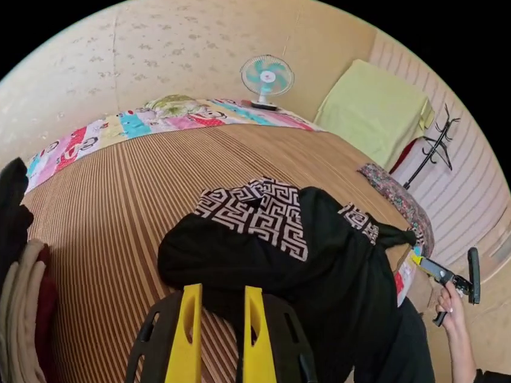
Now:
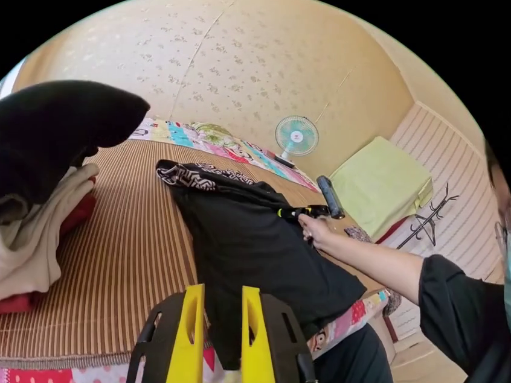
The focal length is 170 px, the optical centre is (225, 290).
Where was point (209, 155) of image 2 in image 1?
[172, 135]
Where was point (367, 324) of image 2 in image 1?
[406, 299]
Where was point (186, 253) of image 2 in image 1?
hidden
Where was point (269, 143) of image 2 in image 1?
[240, 92]
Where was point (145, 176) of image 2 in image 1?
[98, 206]
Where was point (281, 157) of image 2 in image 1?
[258, 103]
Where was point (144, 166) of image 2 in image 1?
[96, 191]
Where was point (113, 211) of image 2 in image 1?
[76, 281]
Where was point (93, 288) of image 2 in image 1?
out of view
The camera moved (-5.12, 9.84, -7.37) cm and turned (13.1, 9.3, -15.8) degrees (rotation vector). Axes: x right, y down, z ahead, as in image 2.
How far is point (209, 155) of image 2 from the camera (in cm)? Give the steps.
Same point in image 1: (172, 135)
Lens distortion: too large to triangulate
Depth by eye ≈ 57.9 cm
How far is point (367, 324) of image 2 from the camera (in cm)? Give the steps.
Same point in image 1: (406, 299)
Lens distortion: too large to triangulate
Depth by eye ≈ 38.8 cm
